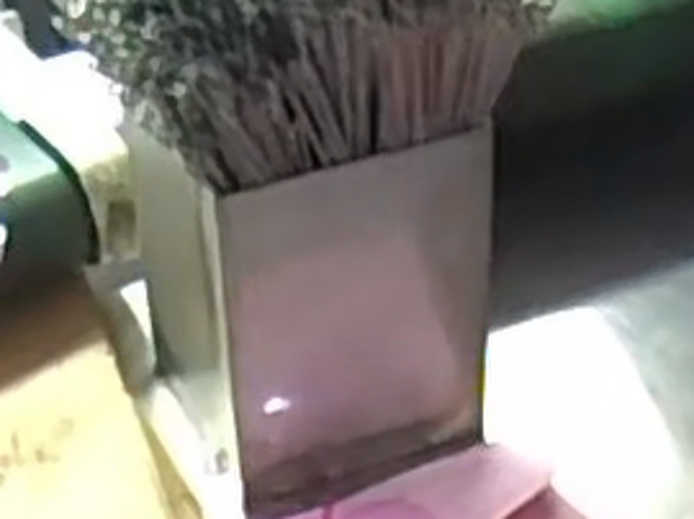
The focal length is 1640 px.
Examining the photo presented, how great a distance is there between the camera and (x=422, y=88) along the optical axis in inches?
31.36

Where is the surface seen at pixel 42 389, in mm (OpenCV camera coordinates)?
(-173, 74, 924)

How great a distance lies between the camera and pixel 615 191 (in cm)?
118.5

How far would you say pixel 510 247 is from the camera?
3.837 feet

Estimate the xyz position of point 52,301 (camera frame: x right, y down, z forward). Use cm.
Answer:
(-18.3, 2.6, 101.0)

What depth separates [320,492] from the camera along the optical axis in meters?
0.899

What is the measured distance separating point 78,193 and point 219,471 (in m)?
0.204

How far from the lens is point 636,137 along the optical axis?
3.803 ft

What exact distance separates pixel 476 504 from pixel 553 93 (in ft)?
1.097

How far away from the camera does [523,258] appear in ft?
3.861

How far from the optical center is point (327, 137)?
2.562ft

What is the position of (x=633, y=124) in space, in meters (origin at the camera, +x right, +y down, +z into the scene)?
(0.197, -0.093, 1.149)

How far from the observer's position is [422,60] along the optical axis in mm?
779

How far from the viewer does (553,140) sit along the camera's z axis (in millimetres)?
1123

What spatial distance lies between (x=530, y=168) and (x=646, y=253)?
0.529 feet
